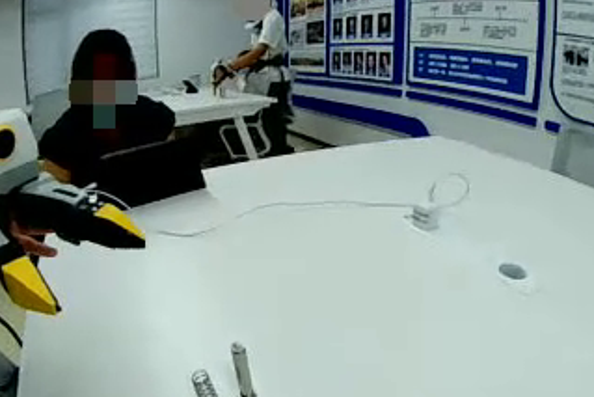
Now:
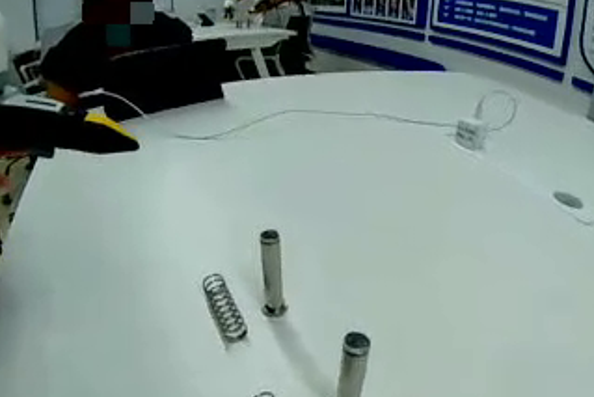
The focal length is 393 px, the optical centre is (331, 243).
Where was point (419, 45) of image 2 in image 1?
[397, 101]
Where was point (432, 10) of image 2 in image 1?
[408, 65]
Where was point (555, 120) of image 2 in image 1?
[517, 180]
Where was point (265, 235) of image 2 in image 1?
[235, 347]
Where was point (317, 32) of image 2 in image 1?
[298, 93]
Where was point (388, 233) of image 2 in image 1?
[341, 326]
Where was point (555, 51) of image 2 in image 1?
[527, 97]
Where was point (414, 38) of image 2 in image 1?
[391, 94]
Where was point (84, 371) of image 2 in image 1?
out of view
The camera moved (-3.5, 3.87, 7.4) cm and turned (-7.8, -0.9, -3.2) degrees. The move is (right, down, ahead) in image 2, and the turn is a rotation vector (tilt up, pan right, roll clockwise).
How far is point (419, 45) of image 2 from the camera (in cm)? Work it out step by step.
Same point in image 1: (397, 101)
Lens distortion: too large to triangulate
Depth ≈ 278.9 cm
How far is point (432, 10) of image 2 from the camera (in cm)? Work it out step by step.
Same point in image 1: (408, 65)
Lens distortion: too large to triangulate
Depth ≈ 251.8 cm
